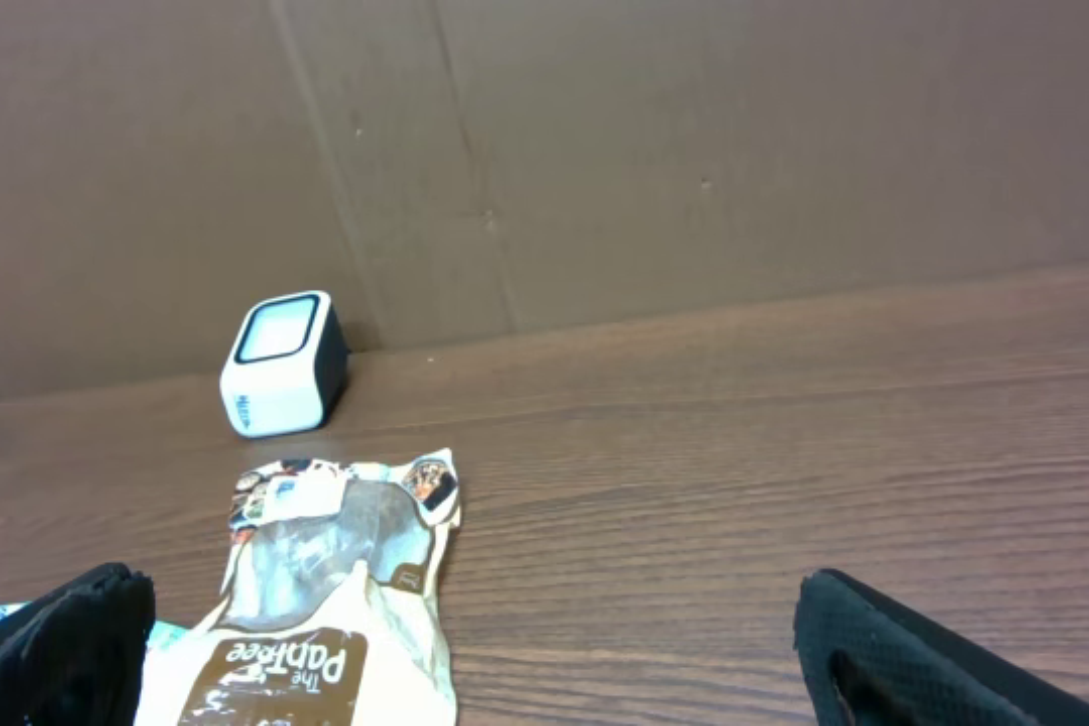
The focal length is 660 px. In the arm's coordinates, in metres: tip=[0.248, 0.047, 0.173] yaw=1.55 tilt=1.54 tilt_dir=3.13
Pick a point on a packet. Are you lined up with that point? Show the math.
Packet: pixel (315, 652)
Spot straight below the gripper: below the image
Offset right in the image ≈ -0.113 m
Offset up in the image ≈ 0.130 m
Image right, in the arm's axes = (cos(yaw), sin(yaw)) = (cos(1.55), sin(1.55)) = (0.021, 1.000)
Image up, in the arm's axes = (-sin(yaw), cos(yaw)) = (-1.000, 0.021)
Move = offset right × image right + offset up × image up = -0.113 × (0.021, 1.000) + 0.130 × (-1.000, 0.021) = (-0.132, -0.110) m
New position = tip + move = (0.248, 0.047) + (-0.132, -0.110) = (0.116, -0.063) m
Distance to move = √((-0.132)² + (-0.110)²) = 0.172 m
Lined up (within 0.02 m)? 0.172 ≥ 0.02, so no
